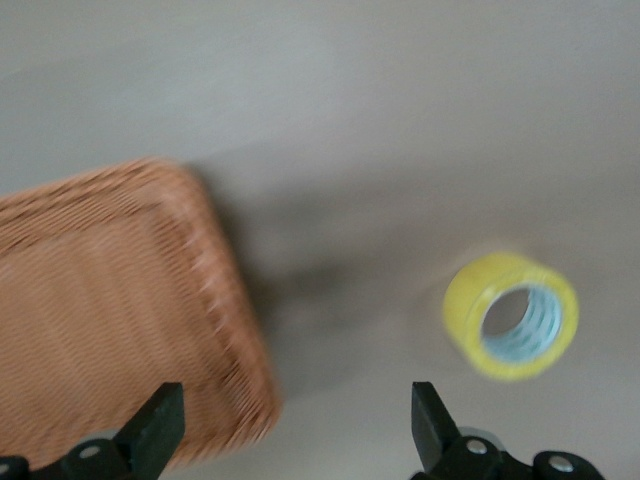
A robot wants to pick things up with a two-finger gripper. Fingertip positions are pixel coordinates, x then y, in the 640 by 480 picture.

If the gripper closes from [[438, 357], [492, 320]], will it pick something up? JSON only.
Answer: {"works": true}

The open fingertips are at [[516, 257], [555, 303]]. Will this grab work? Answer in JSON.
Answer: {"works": false, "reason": "too_narrow"}

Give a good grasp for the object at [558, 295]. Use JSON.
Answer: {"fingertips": [[460, 362], [486, 331]]}

